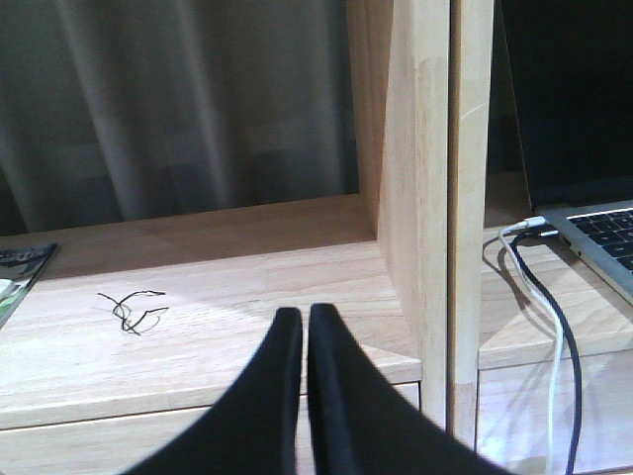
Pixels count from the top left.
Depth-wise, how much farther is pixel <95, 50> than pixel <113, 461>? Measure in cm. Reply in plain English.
Relative to pixel <113, 461>, pixel <95, 50> is further back by 22.2 centimetres.
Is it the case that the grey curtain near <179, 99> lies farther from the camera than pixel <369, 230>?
Yes.
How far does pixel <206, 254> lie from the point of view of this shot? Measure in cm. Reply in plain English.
The distance between the lens and pixel <206, 254> is 51.0 centimetres.
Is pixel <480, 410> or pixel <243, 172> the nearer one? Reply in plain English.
Of pixel <480, 410> and pixel <243, 172>, nearest the camera position is pixel <480, 410>.
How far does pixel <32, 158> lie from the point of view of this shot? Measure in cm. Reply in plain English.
The distance between the camera and pixel <32, 158> comes out to 64.7 centimetres.
